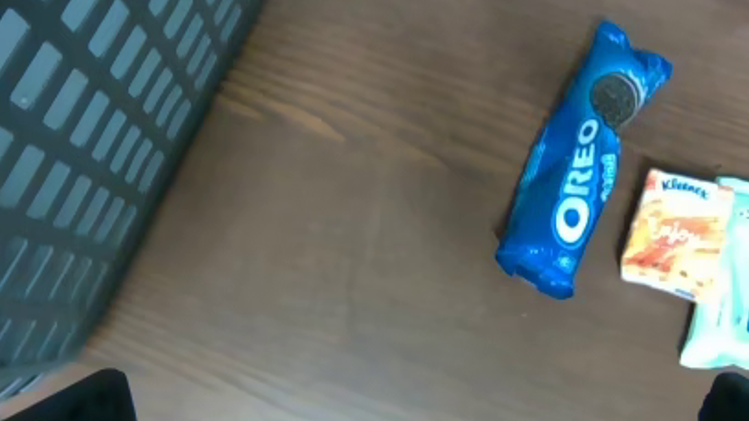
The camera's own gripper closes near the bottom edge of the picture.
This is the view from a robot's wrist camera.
how far ahead of the gripper tips is the blue biscuit packet @ <566, 182> along its axis 0.273 meters.
Do you need to move left to be aligned with the small orange packet @ <676, 239>? Answer yes or no. No.
The blue biscuit packet @ <566, 182> sideways from the fingers: how far? Right: 0.097 meters.
Is the small orange packet @ <676, 239> beyond where the jaws end up after a 0.1 meters advance along their pointing direction? Answer yes or no. Yes.
